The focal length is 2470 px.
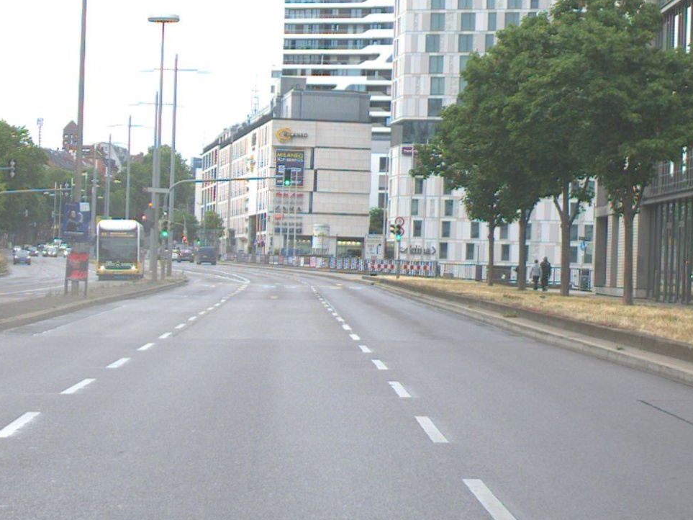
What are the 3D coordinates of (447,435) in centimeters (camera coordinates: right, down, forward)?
(80, 137, 1949)

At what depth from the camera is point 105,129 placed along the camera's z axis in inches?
2861

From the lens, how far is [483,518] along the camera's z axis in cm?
1371

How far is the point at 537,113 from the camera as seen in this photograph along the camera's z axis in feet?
259

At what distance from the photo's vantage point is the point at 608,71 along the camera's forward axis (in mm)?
63861

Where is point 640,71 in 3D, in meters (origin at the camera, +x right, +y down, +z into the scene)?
(7.82, -4.97, 66.04)

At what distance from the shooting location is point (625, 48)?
63191 mm

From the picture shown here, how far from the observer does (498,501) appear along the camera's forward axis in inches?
569

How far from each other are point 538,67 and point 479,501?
2547 inches

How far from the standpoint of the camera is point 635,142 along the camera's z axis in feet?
214

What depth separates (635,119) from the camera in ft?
213

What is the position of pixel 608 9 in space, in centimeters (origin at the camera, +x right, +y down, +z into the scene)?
(698, -664, 6610)

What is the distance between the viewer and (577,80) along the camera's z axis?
2507 inches

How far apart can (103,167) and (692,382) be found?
46458 millimetres
